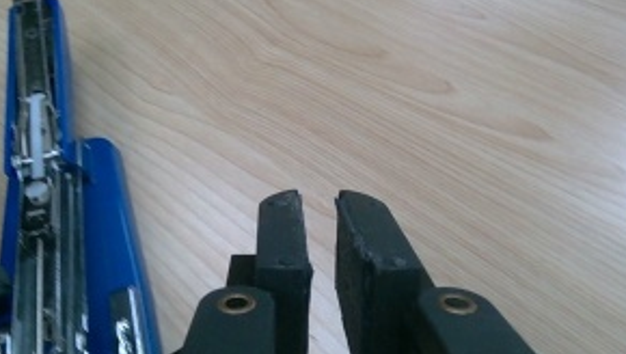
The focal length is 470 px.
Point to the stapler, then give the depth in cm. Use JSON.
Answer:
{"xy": [57, 216], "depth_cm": 16.2}

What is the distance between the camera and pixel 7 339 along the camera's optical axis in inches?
5.76

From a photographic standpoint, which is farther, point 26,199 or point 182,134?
point 182,134

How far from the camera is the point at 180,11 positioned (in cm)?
28.9

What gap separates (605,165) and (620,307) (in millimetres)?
67

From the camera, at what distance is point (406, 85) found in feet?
0.805

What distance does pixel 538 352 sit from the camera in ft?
0.533

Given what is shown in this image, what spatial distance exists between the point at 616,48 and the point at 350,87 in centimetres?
14.1

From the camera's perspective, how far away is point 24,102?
196 millimetres

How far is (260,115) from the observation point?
0.234 m

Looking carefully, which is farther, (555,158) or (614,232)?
(555,158)

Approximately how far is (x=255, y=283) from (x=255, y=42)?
0.707 ft

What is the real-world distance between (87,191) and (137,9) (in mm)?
149

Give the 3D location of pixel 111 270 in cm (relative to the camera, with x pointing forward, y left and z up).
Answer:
(16.8, 7.5, -3.5)

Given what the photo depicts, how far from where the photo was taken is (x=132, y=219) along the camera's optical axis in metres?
0.191

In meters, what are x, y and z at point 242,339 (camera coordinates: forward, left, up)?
(0.062, 0.010, -0.022)

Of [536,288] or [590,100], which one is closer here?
[536,288]

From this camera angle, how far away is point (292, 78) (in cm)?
24.9
